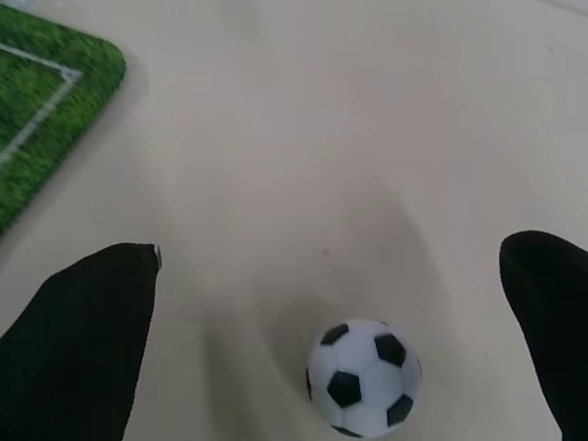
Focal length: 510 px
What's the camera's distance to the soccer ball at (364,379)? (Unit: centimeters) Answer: Approx. 10.1 cm
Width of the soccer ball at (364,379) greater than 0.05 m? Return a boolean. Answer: False
